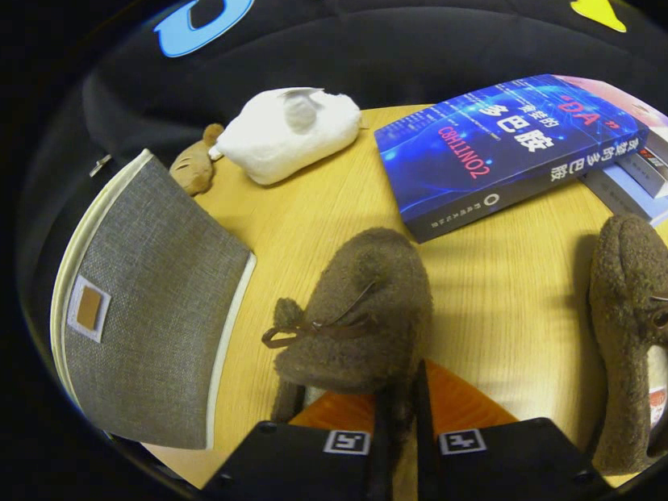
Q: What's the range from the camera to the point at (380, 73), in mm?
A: Estimated at 409 mm.
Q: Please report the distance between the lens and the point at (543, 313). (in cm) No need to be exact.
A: The depth is 14 cm.
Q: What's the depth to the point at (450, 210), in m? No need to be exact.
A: 0.19 m or so.
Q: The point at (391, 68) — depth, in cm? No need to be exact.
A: I'd estimate 39 cm.
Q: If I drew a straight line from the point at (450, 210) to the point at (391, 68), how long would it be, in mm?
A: They're about 423 mm apart.
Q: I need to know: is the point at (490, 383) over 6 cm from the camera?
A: Yes.
